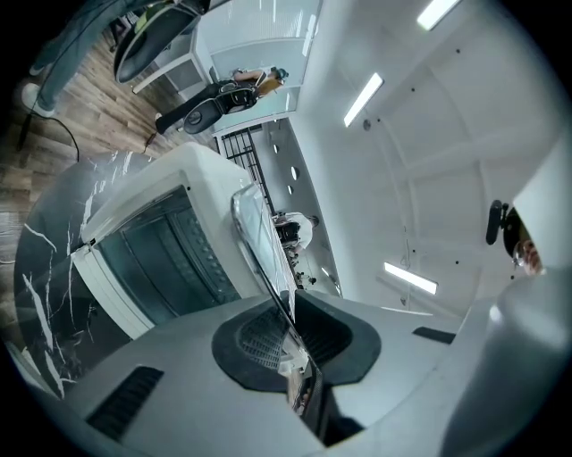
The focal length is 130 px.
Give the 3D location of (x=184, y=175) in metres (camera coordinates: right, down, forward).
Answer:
(-0.082, -0.040, 0.087)

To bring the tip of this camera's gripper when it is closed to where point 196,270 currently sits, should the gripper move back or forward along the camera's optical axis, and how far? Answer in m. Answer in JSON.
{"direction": "forward", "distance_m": 0.220}

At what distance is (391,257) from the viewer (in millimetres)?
3028

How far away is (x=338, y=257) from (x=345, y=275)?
0.63 m

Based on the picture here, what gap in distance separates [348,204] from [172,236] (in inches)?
142.26

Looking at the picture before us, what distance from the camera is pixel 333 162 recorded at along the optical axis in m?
3.22

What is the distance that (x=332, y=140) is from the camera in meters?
3.18

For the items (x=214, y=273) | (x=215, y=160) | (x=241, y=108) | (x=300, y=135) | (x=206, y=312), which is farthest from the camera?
(x=300, y=135)

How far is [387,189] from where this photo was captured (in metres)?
2.61

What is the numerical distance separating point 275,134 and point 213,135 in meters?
1.84

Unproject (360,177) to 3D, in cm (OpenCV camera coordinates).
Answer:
(182.7, -125.3, 311.0)

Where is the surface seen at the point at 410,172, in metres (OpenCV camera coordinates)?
(2.391, -1.053, 2.021)

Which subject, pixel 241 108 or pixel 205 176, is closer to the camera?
pixel 205 176

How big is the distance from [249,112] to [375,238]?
4.58 metres

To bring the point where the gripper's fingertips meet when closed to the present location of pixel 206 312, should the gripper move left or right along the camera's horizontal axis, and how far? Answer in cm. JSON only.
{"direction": "left", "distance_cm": 5.8}

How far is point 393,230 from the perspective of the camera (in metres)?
2.79

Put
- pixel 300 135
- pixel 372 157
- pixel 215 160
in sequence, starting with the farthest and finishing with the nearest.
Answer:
pixel 300 135 → pixel 372 157 → pixel 215 160

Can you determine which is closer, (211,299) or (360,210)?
(211,299)

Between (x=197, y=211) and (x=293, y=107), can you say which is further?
(x=293, y=107)

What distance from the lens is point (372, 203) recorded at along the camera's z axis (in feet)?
10.21

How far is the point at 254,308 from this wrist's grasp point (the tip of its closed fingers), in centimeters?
4.6

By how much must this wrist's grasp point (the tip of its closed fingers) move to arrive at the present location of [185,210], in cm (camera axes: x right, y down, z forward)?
(-29.1, -9.7, 20.6)

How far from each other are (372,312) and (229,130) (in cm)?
414.5

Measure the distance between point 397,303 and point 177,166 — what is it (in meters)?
4.93

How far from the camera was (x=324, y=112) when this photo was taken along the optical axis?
2898mm

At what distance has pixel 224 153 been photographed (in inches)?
121.48

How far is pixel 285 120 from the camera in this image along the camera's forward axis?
3299mm
